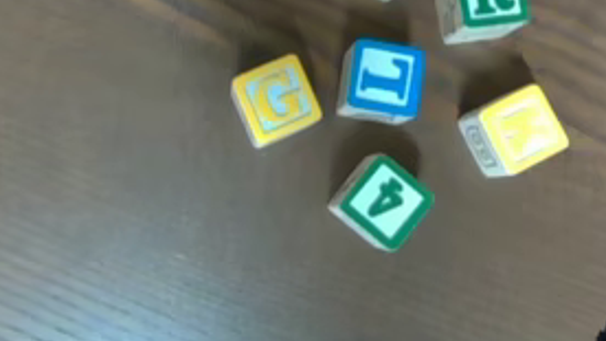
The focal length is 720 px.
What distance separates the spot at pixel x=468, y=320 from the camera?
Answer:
335 mm
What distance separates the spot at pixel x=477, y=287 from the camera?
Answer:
336 mm
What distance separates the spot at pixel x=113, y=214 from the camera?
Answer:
318 mm
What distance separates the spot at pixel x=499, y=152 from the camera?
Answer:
309 mm
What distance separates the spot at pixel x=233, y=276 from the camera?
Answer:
323 mm
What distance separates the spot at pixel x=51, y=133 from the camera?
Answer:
316 mm
